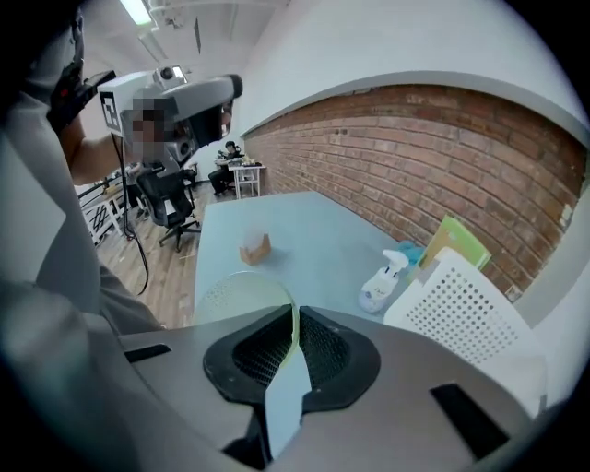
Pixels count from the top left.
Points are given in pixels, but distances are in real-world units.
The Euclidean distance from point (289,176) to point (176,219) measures 1.4 metres.
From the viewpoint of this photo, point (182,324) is 0.8 metres away.
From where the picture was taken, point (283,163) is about 1.6 metres away.
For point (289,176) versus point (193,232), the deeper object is point (193,232).
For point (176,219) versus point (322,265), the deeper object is point (176,219).
